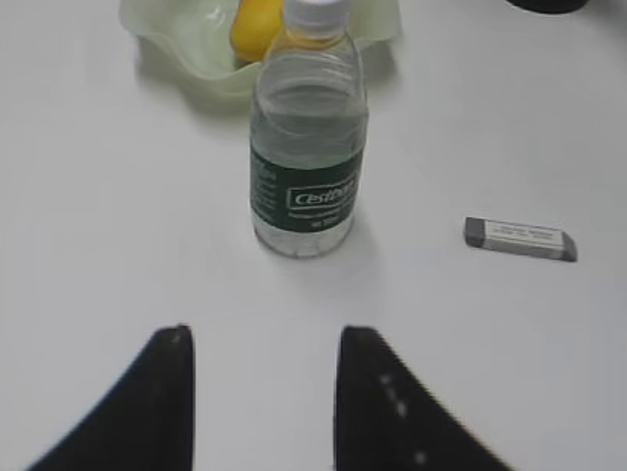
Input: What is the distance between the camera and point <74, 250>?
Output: 43.4 cm
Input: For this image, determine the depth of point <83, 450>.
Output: 8.1 cm
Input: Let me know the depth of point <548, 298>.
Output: 43.7 cm
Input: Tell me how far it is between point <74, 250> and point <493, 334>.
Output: 24.0 cm
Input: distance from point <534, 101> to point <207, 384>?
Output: 31.4 cm
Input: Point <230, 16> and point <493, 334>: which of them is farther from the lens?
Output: point <230, 16>
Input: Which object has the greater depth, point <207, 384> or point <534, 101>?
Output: point <534, 101>
